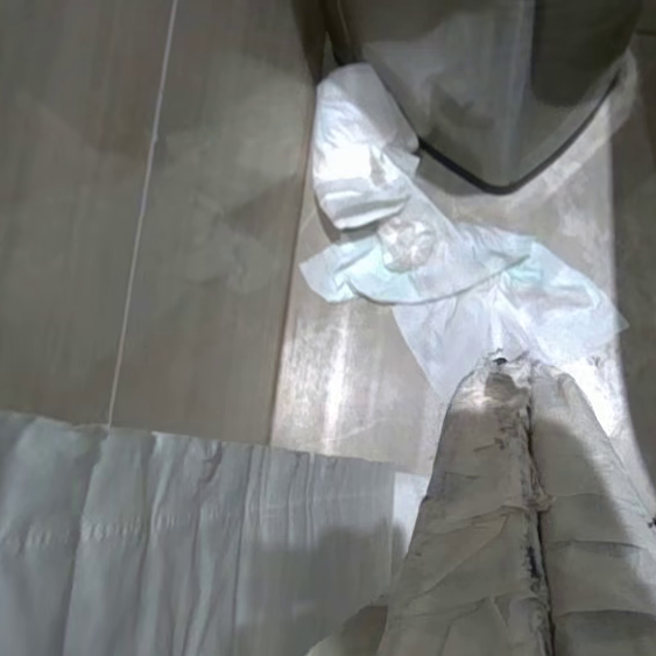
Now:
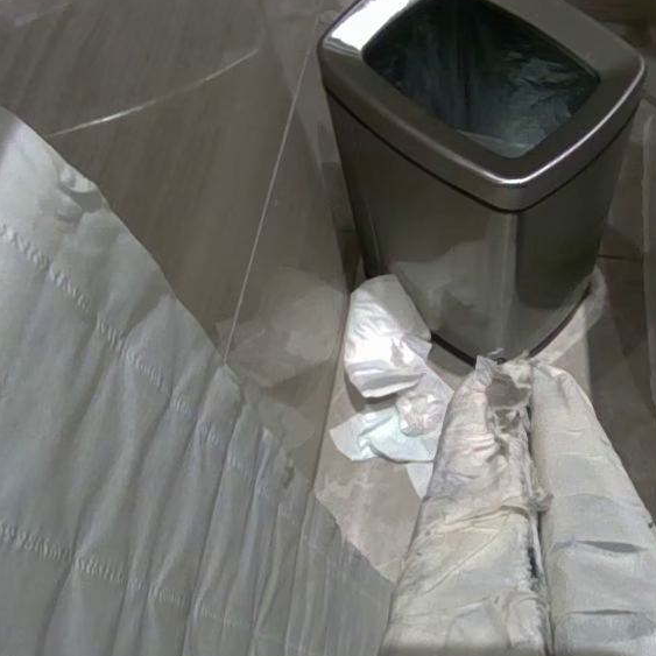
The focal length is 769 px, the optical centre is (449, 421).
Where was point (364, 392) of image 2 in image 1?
[337, 221]
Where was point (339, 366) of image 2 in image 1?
[307, 184]
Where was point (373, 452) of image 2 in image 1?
[352, 292]
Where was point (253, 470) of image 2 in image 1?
[141, 512]
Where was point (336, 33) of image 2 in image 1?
out of view
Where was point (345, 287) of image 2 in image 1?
[309, 77]
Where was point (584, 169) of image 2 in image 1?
out of view
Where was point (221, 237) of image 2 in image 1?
[108, 48]
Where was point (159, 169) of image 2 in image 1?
out of view
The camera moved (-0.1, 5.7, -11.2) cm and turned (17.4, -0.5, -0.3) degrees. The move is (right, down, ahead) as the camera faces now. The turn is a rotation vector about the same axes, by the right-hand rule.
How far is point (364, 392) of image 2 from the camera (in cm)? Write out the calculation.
Same point in image 1: (337, 221)
Lens distortion: small
Corrected for the turn = (337, 221) rotated by (-17.4, 0.5, 0.3) degrees = (348, 458)
Shift in y = 458 - 392 = 66 px
Pixels from centre = 458 - 421 = 37 px
Depth = (focal length · move down - pixels from centre · move ahead) / shift = (769 · 5.7 - 37 · (-11.2)) / 66 = (4383.3 - (-414.4)) / 66 = 4797.7 / 66 = 72.7 cm
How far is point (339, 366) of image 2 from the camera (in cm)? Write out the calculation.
Same point in image 1: (307, 184)
Lens distortion: small
Corrected for the turn = (307, 184) rotated by (-17.4, 0.5, 0.3) degrees = (321, 424)
Shift in y = 424 - 366 = 58 px
Pixels from centre = 424 - 421 = 3 px
Depth = (focal length · move down - pixels from centre · move ahead) / shift = (769 · 5.7 - 3 · (-11.2)) / 58 = (4383.3 - (-33.6)) / 58 = 4416.9 / 58 = 76.2 cm
